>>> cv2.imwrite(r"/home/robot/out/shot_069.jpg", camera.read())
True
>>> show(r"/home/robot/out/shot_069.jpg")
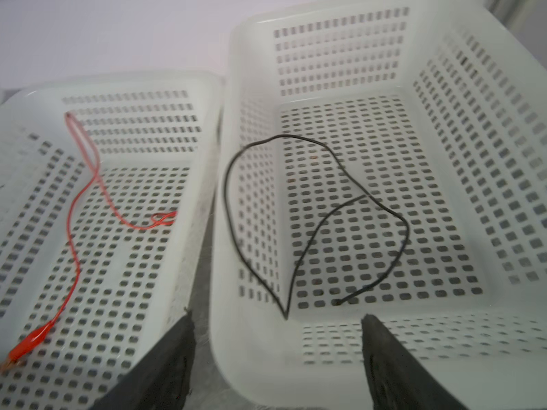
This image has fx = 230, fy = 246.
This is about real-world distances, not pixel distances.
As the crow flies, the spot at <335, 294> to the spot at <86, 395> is 0.24 m.
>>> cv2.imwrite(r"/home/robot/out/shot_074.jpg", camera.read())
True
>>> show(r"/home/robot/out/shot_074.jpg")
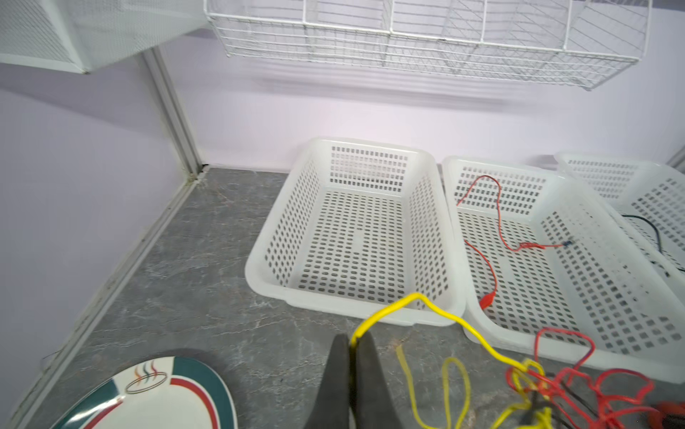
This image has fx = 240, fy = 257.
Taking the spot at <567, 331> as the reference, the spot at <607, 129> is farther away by 0.19 m.
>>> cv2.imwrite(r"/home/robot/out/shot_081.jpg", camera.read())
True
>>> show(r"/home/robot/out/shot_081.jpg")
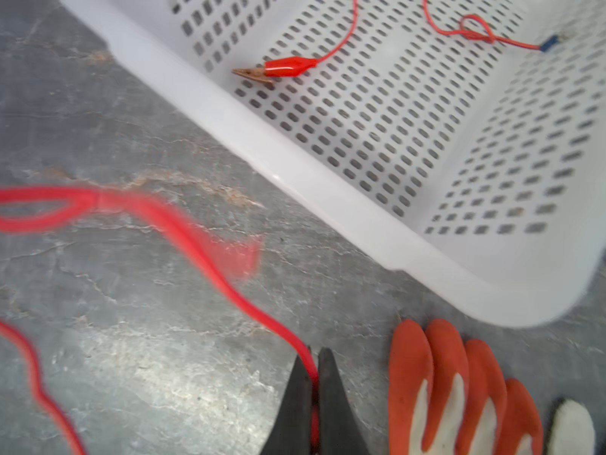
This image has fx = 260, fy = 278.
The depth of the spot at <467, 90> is 0.22 m.
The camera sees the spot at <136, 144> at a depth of 0.21 m.
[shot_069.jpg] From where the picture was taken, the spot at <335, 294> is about 0.22 m away.
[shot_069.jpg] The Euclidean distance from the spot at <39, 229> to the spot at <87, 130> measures 0.13 m.
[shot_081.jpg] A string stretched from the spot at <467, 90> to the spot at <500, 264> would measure 0.18 m.
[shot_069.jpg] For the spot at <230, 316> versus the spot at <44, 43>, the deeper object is the spot at <44, 43>.
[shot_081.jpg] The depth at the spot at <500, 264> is 0.11 m.
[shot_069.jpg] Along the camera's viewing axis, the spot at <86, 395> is 0.22 m out.
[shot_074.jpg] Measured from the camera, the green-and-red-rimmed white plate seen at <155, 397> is 0.28 m away.
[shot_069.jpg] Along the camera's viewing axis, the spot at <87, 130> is 0.31 m out.
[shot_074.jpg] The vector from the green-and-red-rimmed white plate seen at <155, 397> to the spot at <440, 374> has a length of 0.35 m.
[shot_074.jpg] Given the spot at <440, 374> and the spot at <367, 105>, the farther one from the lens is the spot at <367, 105>.
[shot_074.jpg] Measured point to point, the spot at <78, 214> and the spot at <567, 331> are 0.76 m apart.
